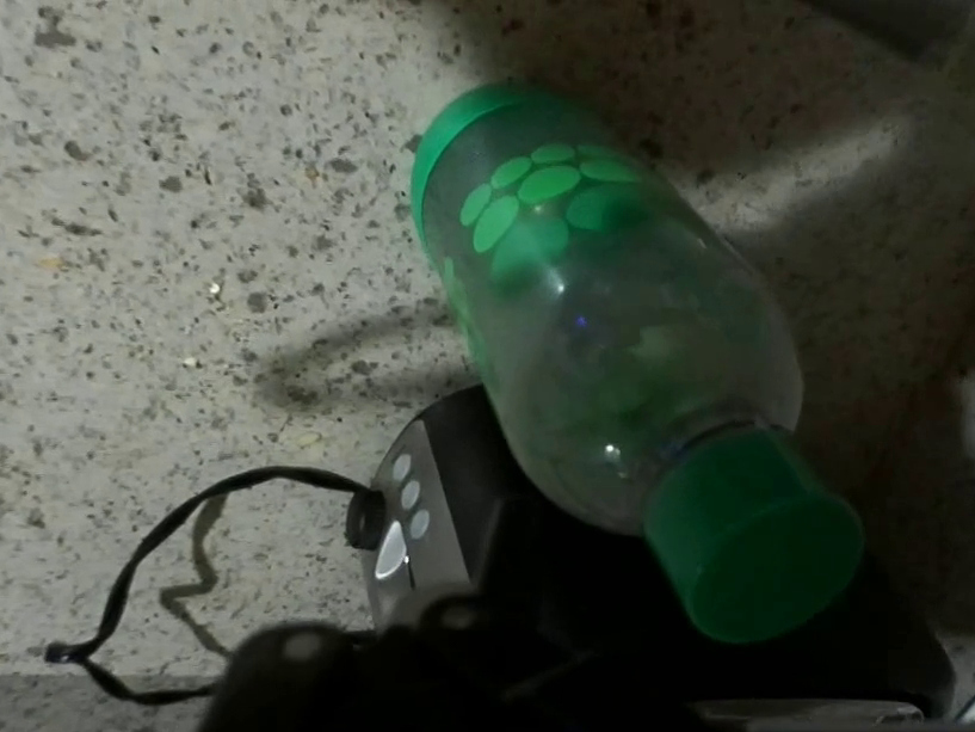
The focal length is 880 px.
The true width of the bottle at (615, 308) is 77 mm.
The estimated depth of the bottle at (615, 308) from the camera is 211 mm.
